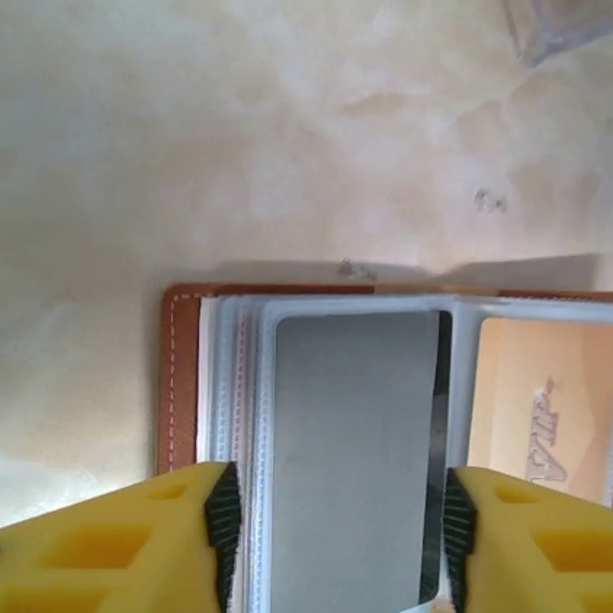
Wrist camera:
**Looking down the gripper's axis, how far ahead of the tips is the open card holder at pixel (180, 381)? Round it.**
Approximately 4 cm.

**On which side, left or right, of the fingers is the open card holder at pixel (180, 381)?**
Left, I think.

